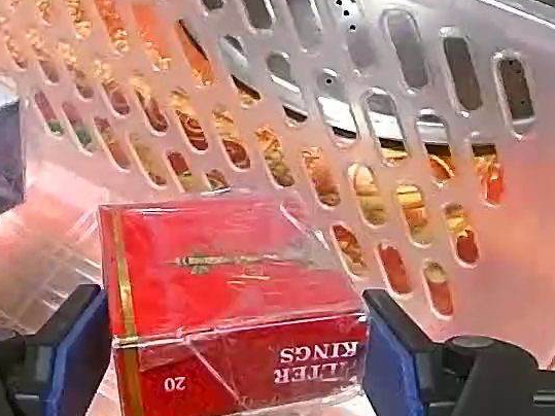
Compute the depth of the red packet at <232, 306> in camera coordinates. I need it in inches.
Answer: 5.0 inches
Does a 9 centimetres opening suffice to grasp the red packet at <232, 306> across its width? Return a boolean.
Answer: true
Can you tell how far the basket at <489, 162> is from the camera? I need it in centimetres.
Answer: 21.1 centimetres
